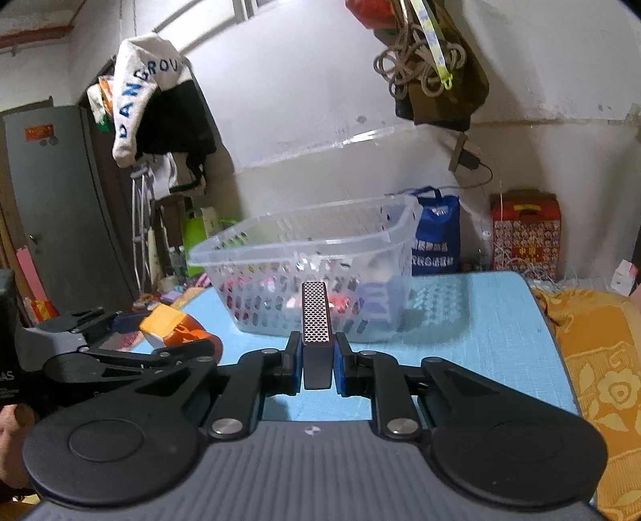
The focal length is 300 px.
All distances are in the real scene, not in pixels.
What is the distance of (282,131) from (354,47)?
449 mm

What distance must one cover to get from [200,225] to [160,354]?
3.743 ft

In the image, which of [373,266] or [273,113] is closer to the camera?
[373,266]

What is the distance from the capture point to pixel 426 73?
0.603 meters

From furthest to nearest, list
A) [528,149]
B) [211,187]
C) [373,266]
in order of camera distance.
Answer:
[211,187] → [528,149] → [373,266]

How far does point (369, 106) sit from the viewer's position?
94.0 cm

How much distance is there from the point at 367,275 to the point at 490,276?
0.755 ft

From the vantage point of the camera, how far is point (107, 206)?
6.921 ft

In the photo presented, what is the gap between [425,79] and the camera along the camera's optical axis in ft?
2.008

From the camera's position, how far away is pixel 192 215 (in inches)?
55.92

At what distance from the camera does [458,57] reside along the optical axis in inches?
20.62

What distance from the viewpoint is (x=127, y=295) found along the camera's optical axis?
2.274 m

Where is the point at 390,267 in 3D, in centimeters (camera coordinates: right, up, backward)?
(7.0, 0.1, -28.4)

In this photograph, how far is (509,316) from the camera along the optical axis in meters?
0.296

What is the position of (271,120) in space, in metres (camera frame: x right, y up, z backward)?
(-0.187, 0.607, -1.110)

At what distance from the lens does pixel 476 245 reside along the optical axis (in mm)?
973

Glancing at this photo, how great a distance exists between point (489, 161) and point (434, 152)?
197 mm

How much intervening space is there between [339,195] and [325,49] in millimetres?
585

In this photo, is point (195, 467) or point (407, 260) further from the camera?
point (407, 260)

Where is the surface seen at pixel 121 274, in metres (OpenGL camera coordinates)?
(-1.735, -0.055, -2.244)

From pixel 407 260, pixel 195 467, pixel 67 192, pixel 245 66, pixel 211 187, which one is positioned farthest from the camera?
pixel 67 192

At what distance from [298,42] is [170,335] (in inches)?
46.09
